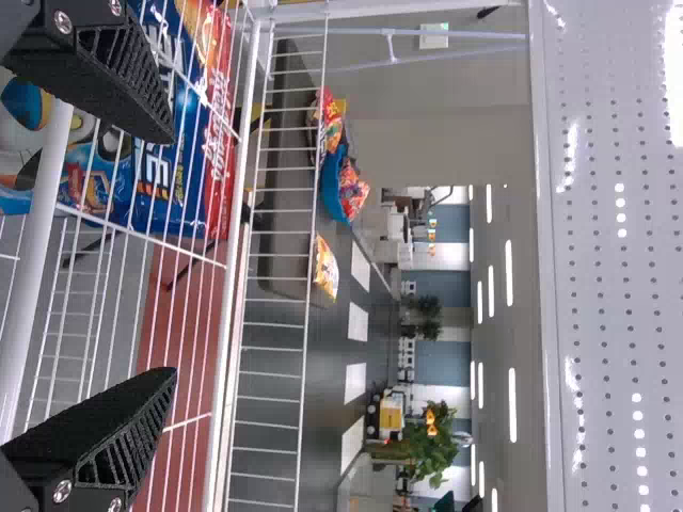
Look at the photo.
[request] Tell me the distance from the viewpoint to the surface at column 194, row 98. (Unit: m)
[reply] 0.460
[request] Could you tell me how far apart the surface at column 514, row 68 and the surface at column 25, row 357 really are in m?
[reply] 1.743
[request] Depth-wise, which is further back, the surface at column 372, row 21 or the surface at column 334, row 121?
[reply] surface at column 372, row 21
[request] Straight-line distance, the surface at column 17, row 200 to the surface at column 194, row 98 in m?
[reply] 0.210
